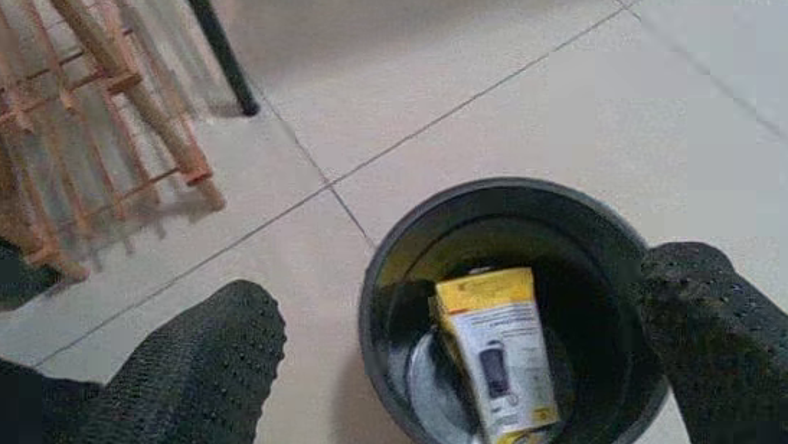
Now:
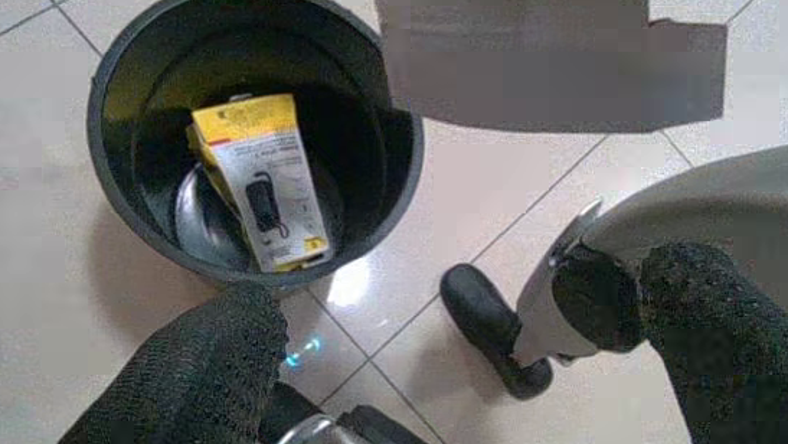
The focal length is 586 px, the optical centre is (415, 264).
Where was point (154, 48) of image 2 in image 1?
[416, 235]
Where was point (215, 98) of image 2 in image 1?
[456, 271]
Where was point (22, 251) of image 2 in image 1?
[281, 398]
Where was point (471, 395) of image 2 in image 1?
out of view
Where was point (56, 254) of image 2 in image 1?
[308, 403]
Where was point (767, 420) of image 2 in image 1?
on the gripper
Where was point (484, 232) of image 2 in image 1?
hidden
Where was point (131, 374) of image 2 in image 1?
on the gripper
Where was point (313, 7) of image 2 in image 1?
[561, 196]
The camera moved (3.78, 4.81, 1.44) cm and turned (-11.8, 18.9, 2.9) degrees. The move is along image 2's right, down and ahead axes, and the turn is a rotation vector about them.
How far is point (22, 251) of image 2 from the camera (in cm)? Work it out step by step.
In image 1: (281, 398)
Lens distortion: small
Without the rotation = (281, 398) rotated by (11.8, -18.9, -2.9) degrees = (64, 297)
Disparity in y = 297 − 251 = 46 px
Pixels from centre = 297 − 264 = 33 px
Depth = (focal length × move down − pixels from centre × move ahead) / disparity = (586 × 4.81 − 33 × 1.44) / 46 = (2818.66 − 47.52) / 46 = 2771.14 / 46 = 60.2 cm
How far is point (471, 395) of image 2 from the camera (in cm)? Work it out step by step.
In image 1: out of view, so can't triangulate
Depth ≈ 68.2 cm
